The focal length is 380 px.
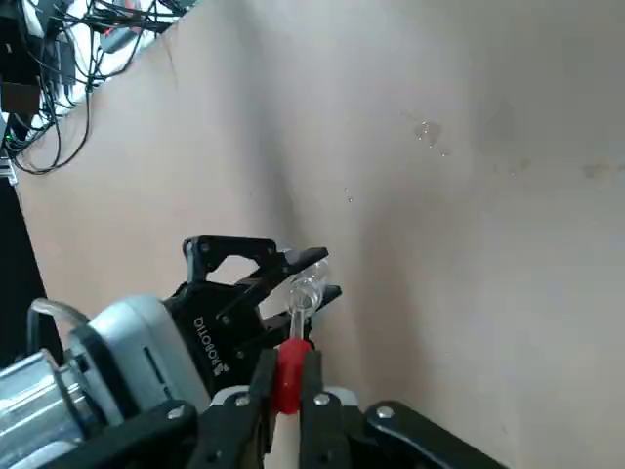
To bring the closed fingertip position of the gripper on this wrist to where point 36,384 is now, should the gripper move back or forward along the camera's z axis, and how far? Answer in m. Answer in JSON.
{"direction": "forward", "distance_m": 0.020}

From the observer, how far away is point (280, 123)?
1.710 ft

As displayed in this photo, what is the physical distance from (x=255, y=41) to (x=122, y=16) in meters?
0.257

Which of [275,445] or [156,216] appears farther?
[156,216]

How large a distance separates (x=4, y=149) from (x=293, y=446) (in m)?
1.125

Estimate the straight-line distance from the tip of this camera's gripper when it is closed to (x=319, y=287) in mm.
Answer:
109

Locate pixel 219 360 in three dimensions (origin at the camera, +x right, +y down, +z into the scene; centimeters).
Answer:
(-5.8, 7.6, 23.2)

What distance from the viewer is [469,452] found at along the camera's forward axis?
0.086 meters

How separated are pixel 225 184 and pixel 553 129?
445 millimetres

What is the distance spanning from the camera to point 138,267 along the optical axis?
2.639 feet

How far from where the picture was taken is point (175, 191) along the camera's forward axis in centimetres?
68.1

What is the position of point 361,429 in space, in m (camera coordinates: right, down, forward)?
(0.013, 0.053, 0.103)

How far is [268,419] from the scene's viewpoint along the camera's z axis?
119mm

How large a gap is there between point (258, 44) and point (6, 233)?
110.1cm

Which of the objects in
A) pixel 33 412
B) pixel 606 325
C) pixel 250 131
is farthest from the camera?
pixel 250 131

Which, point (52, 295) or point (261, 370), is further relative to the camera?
point (52, 295)

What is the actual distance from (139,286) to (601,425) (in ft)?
2.639

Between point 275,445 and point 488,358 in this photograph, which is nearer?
point 488,358

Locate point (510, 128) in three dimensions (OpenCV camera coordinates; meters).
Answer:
(0.192, -0.105, 0.368)

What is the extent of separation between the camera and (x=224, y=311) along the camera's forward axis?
0.234 m

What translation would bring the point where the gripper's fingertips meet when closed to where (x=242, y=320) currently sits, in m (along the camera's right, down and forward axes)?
(-0.037, -0.001, 0.084)

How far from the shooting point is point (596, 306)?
0.358 metres

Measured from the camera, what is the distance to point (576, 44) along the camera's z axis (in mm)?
327

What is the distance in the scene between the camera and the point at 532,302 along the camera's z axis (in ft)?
1.275

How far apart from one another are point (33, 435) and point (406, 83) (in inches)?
16.63

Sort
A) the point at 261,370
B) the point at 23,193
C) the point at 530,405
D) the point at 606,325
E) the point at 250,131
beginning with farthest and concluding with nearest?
the point at 23,193, the point at 250,131, the point at 530,405, the point at 606,325, the point at 261,370

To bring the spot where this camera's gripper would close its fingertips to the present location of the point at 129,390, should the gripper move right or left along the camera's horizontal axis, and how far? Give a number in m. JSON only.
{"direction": "left", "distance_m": 0.058}
